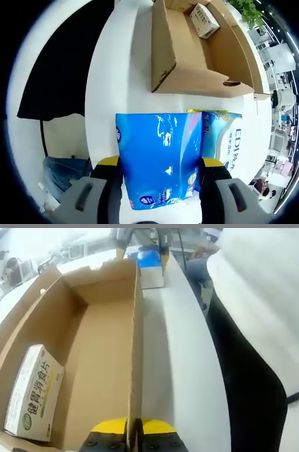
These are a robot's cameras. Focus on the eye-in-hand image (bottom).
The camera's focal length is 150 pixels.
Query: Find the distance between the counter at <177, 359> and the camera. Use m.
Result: 0.200
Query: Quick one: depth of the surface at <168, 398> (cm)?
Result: 16.6
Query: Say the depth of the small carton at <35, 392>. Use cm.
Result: 12.0
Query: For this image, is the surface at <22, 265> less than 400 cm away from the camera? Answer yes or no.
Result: Yes
